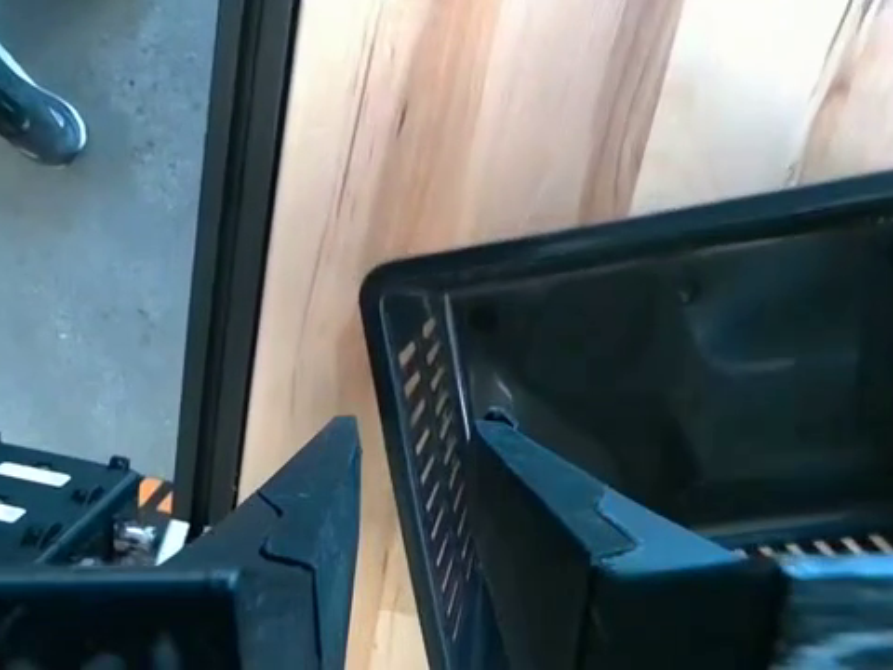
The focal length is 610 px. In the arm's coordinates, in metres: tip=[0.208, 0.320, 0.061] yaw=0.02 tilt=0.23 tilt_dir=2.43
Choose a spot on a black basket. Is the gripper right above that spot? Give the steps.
Black basket: pixel (696, 343)
Where the gripper would land: (439, 352)
Error right in the picture ≈ 0.071 m
Error up in the picture ≈ 0.005 m
Picture right, in the arm's axes = (cos(yaw), sin(yaw)) = (cos(0.02), sin(0.02)) = (1.000, 0.020)
Picture up, in the arm's axes = (-sin(yaw), cos(yaw)) = (-0.020, 1.000)
Move = error right * picture right + error up * picture up = 0.071 * (1.000, 0.020) + 0.005 * (-0.020, 1.000) = (0.071, 0.006) m
New position = tip + move = (0.208, 0.320) + (0.071, 0.006) = (0.279, 0.326) m
Distance to move = sqrt(0.071^2 + 0.006^2) = 0.071 m
Lined up (within 0.02 m)? 0.071 >= 0.02, so no
